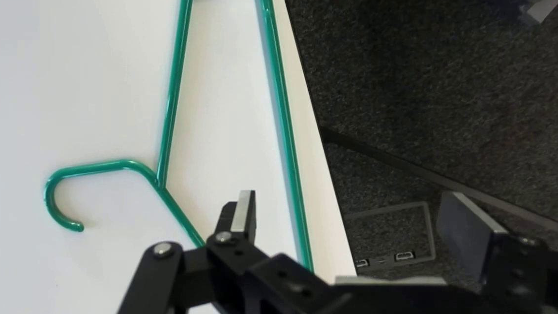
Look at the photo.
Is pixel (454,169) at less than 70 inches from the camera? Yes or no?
Yes.
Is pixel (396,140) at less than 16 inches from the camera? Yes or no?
No.
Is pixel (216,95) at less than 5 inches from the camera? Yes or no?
No.
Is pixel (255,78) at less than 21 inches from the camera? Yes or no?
Yes.
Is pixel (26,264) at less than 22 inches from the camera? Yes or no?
Yes.
